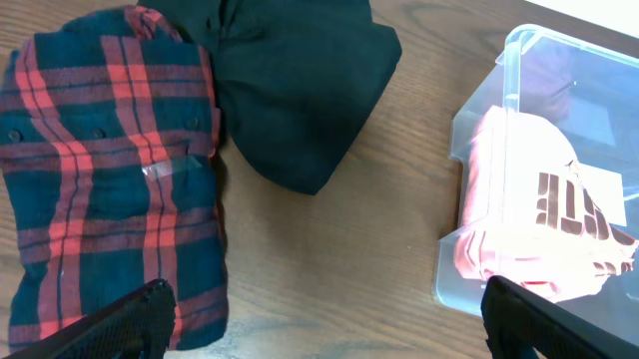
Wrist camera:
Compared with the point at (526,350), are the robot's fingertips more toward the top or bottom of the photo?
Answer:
Top
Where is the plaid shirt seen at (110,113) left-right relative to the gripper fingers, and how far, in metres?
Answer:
Left by 0.18 metres
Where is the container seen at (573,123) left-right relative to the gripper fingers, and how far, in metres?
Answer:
Right by 0.30 metres
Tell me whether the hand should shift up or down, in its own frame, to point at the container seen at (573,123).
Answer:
Down
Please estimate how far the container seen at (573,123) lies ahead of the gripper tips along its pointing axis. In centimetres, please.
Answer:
30 centimetres
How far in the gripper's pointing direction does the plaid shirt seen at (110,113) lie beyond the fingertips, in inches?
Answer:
8 inches
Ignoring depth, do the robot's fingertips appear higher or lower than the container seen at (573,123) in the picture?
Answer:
Lower
